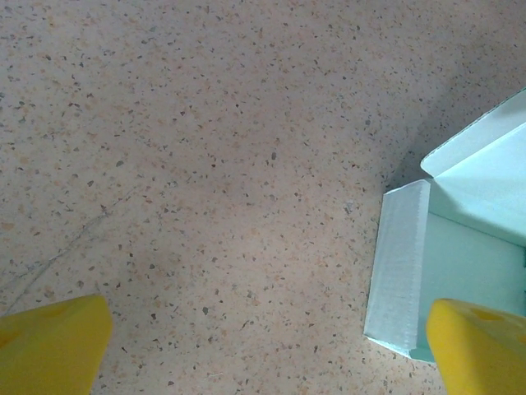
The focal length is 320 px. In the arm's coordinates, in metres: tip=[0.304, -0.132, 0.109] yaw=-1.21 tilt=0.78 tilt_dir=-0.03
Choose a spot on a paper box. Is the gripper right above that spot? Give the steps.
Paper box: at (452, 232)
Where the gripper would land: (207, 295)
Offset right in the image ≈ 0.188 m
Offset up in the image ≈ 0.043 m
Image right, in the arm's axes = (cos(yaw), sin(yaw)) = (cos(-1.21), sin(-1.21)) = (0.353, -0.936)
Image up, in the arm's axes = (-sin(yaw), cos(yaw)) = (0.936, 0.353)
Move = offset right × image right + offset up × image up = 0.188 × (0.353, -0.936) + 0.043 × (0.936, 0.353) = (0.107, -0.161) m
Target = tip + move = (0.304, -0.132) + (0.107, -0.161) = (0.411, -0.293) m
Length of the move = √(0.107² + (-0.161)²) = 0.193 m
Lined up (within 0.02 m)? 0.193 ≥ 0.02, so no
